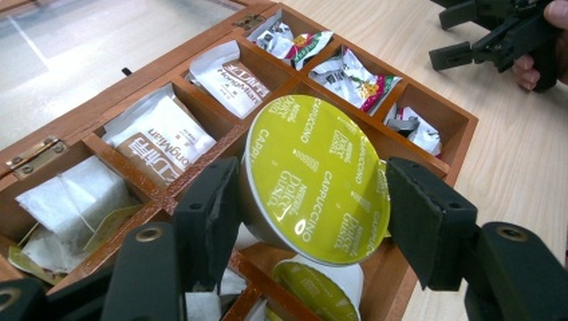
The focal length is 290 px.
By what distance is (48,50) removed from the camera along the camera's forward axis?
0.25 meters

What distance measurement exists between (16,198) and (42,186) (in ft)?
0.04

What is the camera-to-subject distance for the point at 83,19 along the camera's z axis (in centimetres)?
27.4

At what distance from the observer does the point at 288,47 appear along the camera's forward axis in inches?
9.27

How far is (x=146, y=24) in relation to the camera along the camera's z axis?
286mm

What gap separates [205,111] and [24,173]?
98 millimetres

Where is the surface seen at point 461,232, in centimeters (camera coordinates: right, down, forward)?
(4.2, 1.7, 6.9)

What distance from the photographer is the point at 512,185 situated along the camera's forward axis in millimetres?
260

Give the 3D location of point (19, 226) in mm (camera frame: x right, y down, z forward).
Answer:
(-137, 34, 149)

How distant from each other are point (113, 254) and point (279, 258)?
0.09 meters

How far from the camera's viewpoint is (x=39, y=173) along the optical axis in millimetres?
147

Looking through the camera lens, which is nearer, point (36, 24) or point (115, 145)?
point (115, 145)

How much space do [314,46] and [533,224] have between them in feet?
0.78

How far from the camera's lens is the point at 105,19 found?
0.28 meters

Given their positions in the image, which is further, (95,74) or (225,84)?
(95,74)

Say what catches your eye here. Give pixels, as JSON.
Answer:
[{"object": "yellow-green foil-lidded coffee capsule", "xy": [315, 178]}]

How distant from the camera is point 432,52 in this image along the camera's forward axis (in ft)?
1.05

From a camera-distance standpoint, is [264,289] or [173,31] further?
[173,31]
